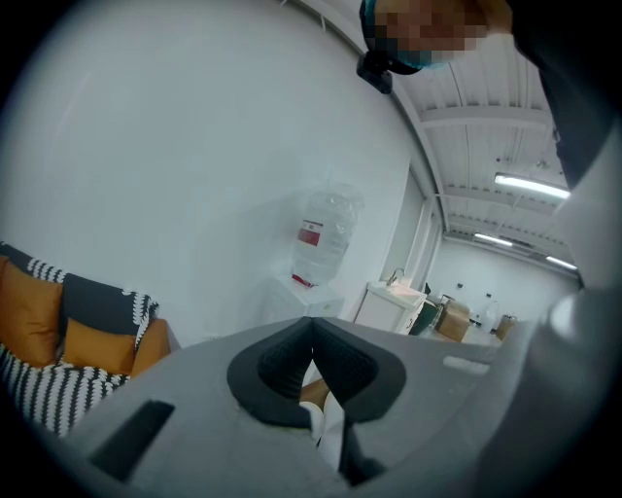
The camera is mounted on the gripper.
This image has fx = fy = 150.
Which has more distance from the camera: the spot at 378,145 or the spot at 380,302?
Depth comparison of the spot at 380,302 and the spot at 378,145: the farther is the spot at 380,302.
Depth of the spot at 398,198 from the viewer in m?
Looking through the camera, the spot at 398,198 is about 1.46m away.
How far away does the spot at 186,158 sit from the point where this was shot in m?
The range from the camera to the spot at 186,158 is 0.43m.
